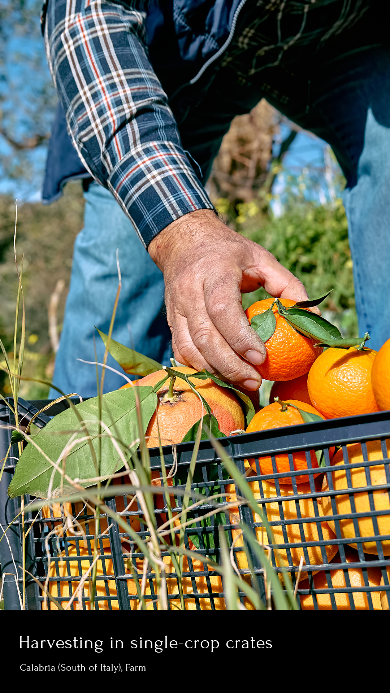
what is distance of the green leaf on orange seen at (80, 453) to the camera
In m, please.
Looks like 0.505 meters.
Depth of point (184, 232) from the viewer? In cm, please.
The camera is 63.6 centimeters from point (184, 232).
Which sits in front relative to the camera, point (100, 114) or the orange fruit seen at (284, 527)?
The orange fruit seen at (284, 527) is closest.
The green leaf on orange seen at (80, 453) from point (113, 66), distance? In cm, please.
They're about 41.2 centimeters apart.
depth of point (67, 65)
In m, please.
Around 0.714 meters.
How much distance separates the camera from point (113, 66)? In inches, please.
27.3 inches, roughly.
